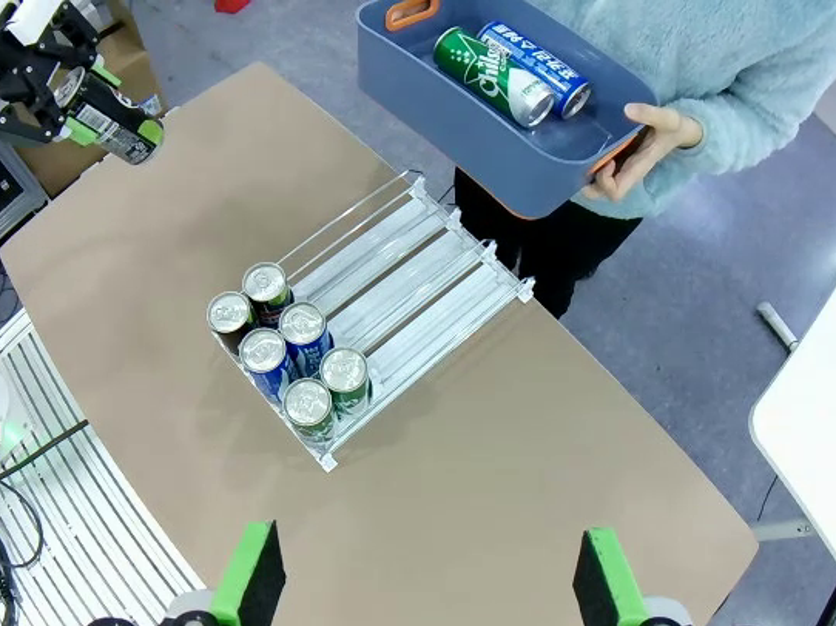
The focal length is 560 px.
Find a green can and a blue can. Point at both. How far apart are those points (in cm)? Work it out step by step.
Green can: pixel (525, 99), depth ≈ 51.9 cm
Blue can: pixel (303, 323), depth ≈ 59.8 cm
Difference in the image plane ≈ 33.0 cm
Depth difference = 59.8 − 51.9 = 7.9 cm
Straight-line distance = √(difference in the image plane² + depth difference²) = √(33.0² + 7.9²) = 33.9 cm
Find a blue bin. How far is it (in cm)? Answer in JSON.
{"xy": [535, 168], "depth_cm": 48.2}
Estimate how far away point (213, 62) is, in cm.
194.0
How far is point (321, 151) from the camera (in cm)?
83.4
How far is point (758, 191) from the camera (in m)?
2.011
